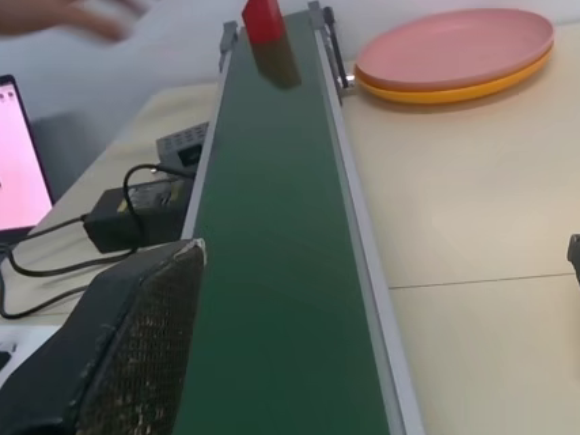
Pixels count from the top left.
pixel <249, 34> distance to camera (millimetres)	561
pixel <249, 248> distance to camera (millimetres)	269
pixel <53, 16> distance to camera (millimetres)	399
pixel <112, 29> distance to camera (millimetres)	422
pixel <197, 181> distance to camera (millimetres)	344
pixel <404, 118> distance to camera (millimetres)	493
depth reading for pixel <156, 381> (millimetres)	78
